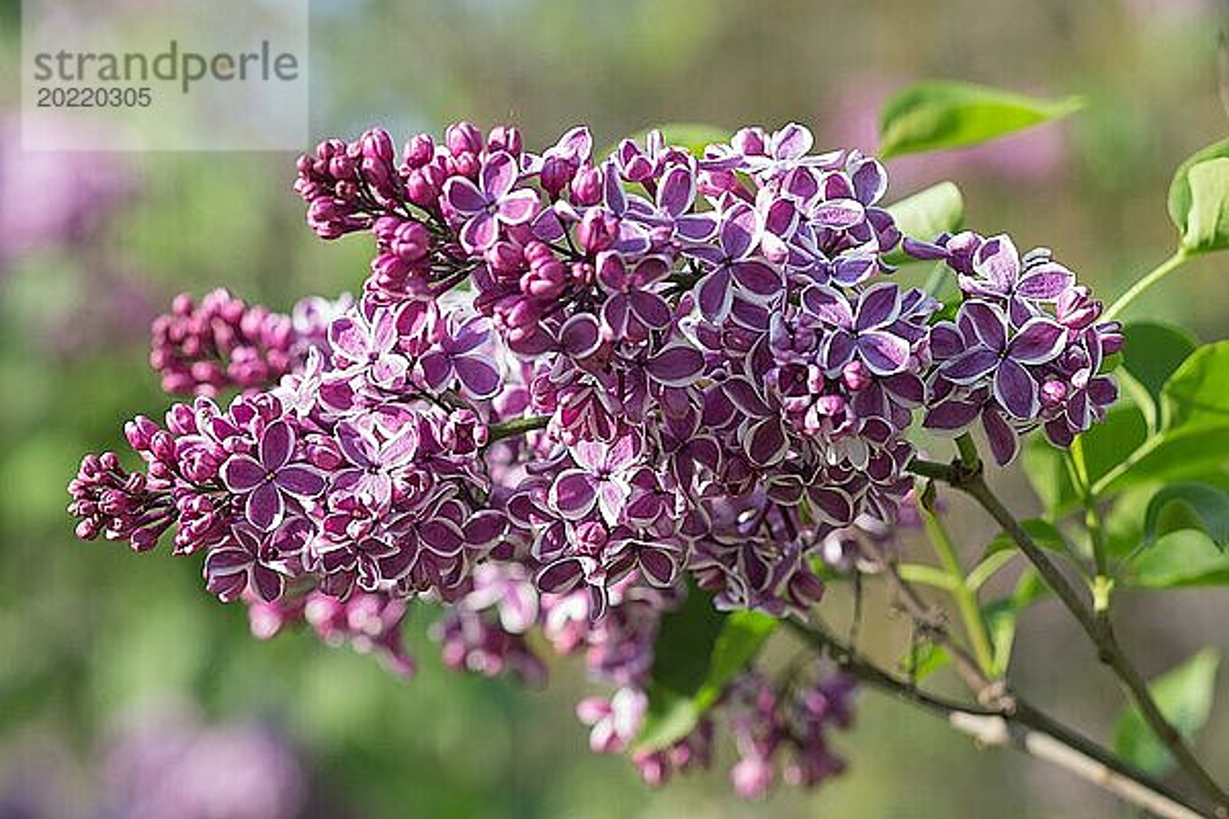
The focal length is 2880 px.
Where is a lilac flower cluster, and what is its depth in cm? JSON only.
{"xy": [586, 402], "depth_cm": 45.1}
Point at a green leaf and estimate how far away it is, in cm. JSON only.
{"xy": [959, 115], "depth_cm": 58.5}
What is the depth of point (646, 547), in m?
0.472
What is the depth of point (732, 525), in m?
0.494
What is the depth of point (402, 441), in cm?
46.5
